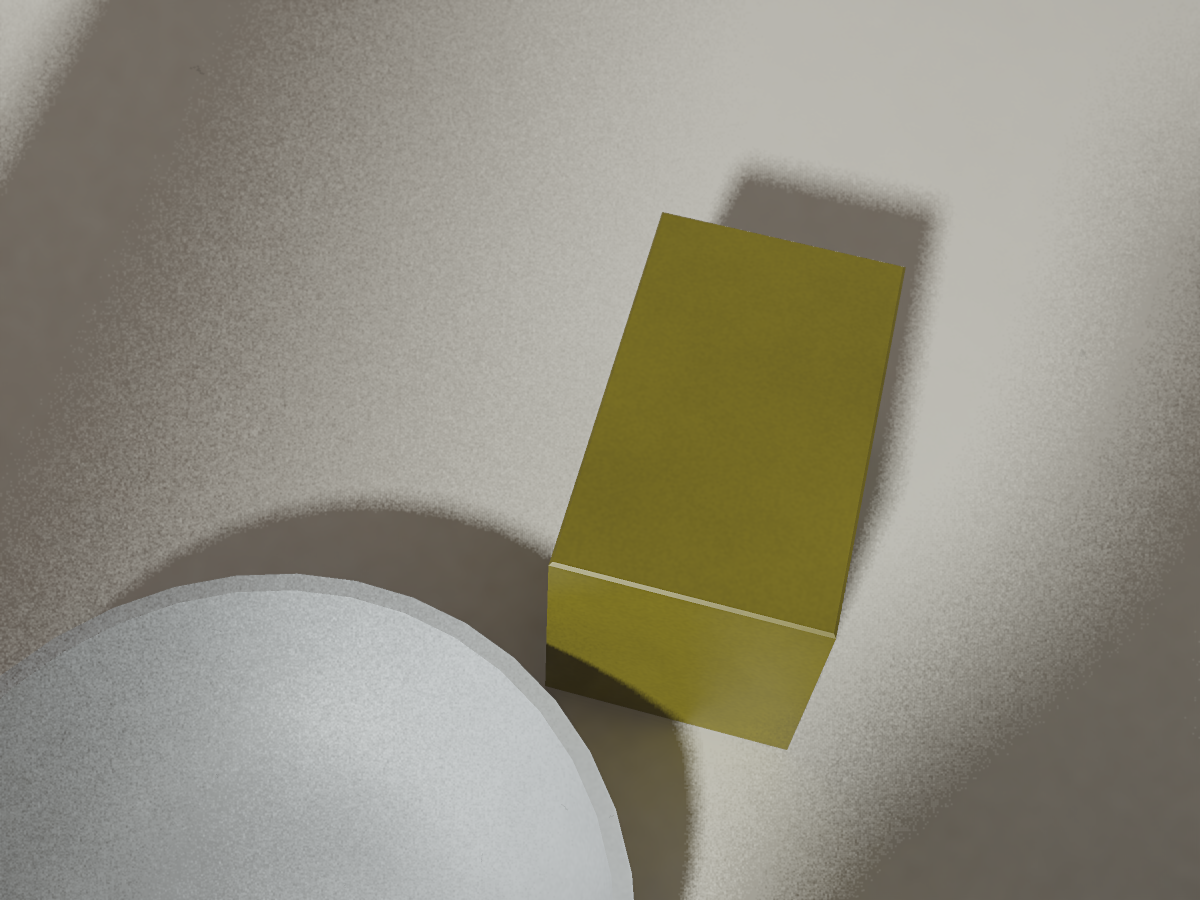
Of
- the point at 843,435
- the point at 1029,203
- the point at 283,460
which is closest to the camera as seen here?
the point at 843,435

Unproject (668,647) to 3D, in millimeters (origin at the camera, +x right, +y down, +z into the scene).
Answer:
(11, 31, 218)

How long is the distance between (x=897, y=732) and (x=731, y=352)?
73mm

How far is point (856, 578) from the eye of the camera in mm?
259

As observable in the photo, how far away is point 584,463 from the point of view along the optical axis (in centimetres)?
21.5

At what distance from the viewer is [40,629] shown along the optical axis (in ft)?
0.807

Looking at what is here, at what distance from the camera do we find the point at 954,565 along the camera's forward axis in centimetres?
26.1

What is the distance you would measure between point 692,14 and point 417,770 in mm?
201

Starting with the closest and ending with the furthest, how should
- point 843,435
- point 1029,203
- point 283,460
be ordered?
1. point 843,435
2. point 283,460
3. point 1029,203

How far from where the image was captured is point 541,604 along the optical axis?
253mm

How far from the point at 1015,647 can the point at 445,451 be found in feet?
0.368

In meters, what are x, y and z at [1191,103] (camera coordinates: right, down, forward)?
(0.140, -0.082, 0.331)

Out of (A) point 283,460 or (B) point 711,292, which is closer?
(B) point 711,292

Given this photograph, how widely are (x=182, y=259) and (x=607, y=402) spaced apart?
0.387 ft

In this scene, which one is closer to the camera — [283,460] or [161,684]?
[161,684]

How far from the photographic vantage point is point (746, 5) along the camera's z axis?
34.3 centimetres

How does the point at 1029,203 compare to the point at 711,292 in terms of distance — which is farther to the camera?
the point at 1029,203

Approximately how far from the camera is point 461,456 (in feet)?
0.883

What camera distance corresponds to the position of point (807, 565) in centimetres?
20.7

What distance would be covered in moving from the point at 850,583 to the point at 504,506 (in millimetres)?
66

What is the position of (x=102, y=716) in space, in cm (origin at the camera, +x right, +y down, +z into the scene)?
(-8.0, 4.3, 22.3)

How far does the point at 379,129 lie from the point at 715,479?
0.470 ft

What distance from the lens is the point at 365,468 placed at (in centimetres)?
26.7
